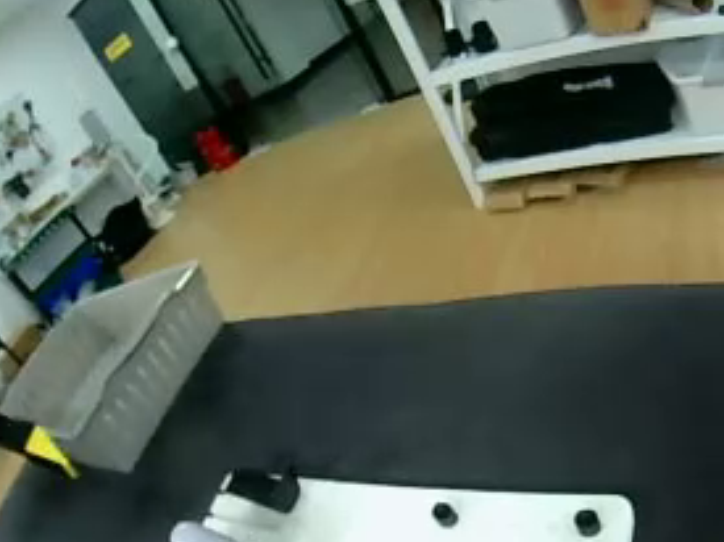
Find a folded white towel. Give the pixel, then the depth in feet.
There isn't a folded white towel in this view.
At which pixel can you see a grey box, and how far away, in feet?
(x=122, y=361), 1.7 ft
